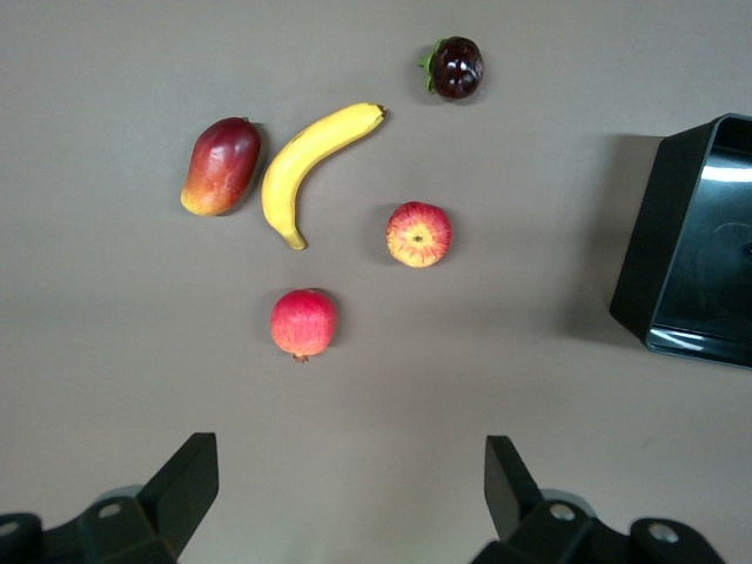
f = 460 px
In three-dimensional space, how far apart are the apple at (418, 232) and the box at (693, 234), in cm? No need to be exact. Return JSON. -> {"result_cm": 34}
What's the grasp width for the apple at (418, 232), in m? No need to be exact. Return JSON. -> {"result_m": 0.07}
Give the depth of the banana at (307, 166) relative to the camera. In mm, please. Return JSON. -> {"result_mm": 511}
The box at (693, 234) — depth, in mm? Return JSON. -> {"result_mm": 547}
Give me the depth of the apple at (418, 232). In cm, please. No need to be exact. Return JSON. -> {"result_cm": 49}
